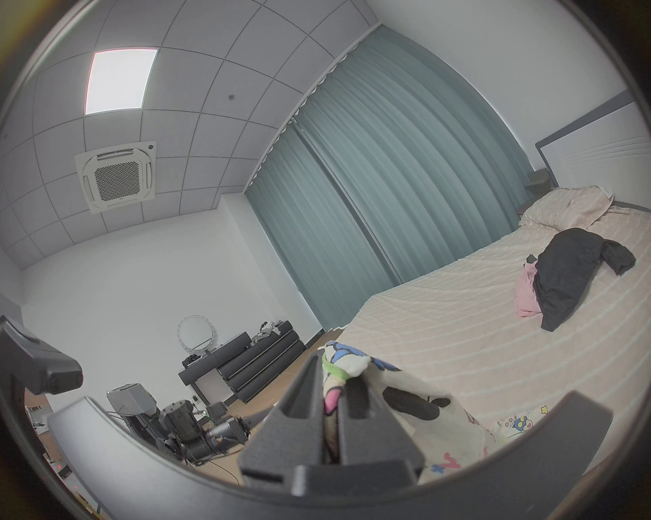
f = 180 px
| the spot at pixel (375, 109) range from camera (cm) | 141 |
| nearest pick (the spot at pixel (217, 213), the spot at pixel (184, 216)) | spot at pixel (184, 216) |
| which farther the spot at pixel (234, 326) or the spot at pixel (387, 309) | spot at pixel (234, 326) |
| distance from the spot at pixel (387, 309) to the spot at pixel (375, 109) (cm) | 192 |
